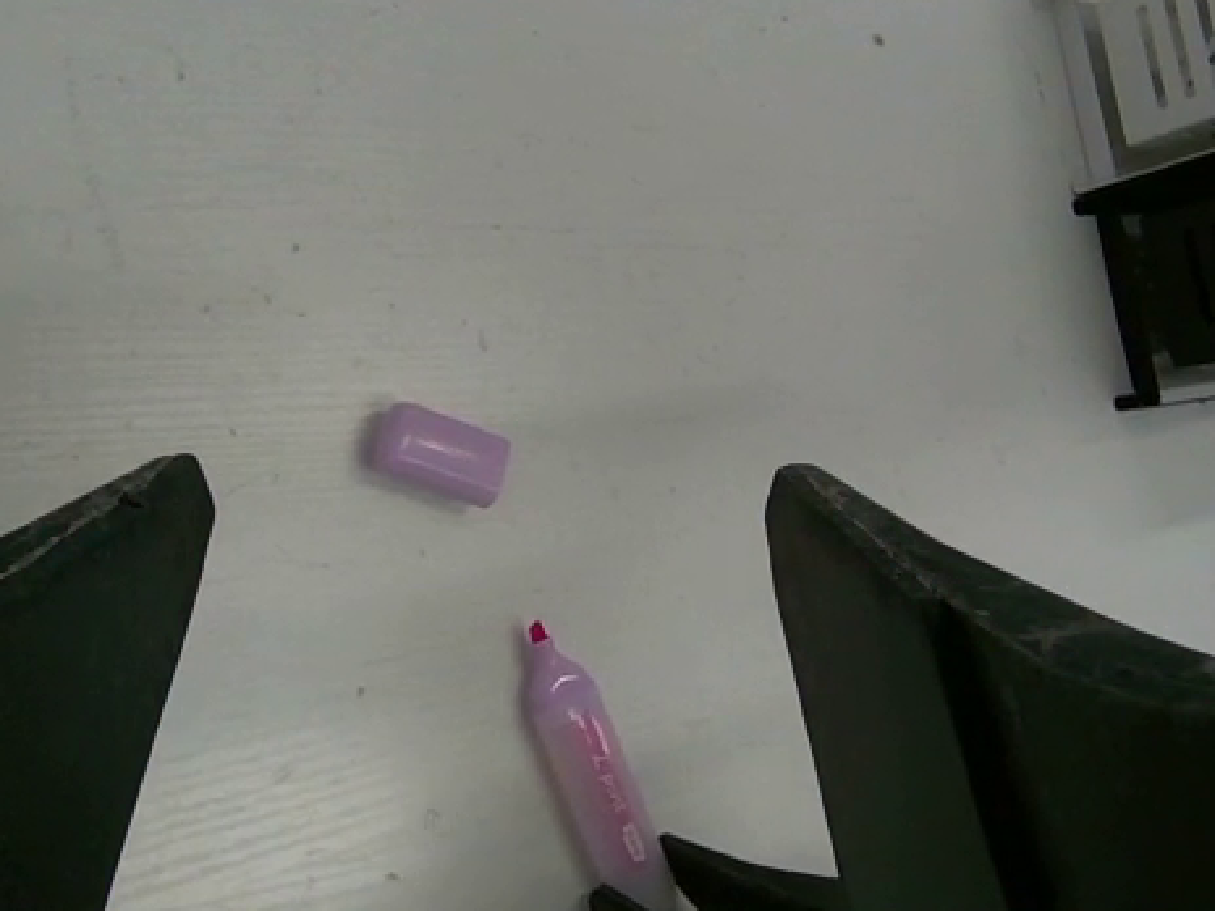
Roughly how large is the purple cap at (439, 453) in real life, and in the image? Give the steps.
Actual span ≈ 4.2 cm
Edge pixels: (379, 431), (504, 477)
Apparent span = √((504 − 379)² + (477 − 431)²) = 133 px
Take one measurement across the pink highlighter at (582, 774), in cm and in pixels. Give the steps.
Actual span ≈ 2.3 cm
Edge pixels: (558, 785), (623, 758)
Apparent span = √((623 − 558)² + (785 − 758)²) = 70 px
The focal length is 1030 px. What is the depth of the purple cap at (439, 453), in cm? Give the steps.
Distance from the camera = focal length × actual span ÷ apparent span = 1030 × 4.2 ÷ 133 = 32.5 cm
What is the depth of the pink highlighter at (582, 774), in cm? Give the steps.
Distance from the camera = focal length × actual span ÷ apparent span = 1030 × 2.3 ÷ 70 = 33.8 cm
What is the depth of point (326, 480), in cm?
31.5
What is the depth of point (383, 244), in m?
0.336
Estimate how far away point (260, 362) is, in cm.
31.1
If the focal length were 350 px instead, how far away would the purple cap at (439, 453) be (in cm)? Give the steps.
Distance from the camera = focal length × actual span ÷ apparent span = 350 × 4.2 ÷ 133 = 11.1 cm
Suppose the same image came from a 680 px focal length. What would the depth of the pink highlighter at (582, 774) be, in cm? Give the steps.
Distance from the camera = focal length × actual span ÷ apparent span = 680 × 2.3 ÷ 70 = 22.3 cm
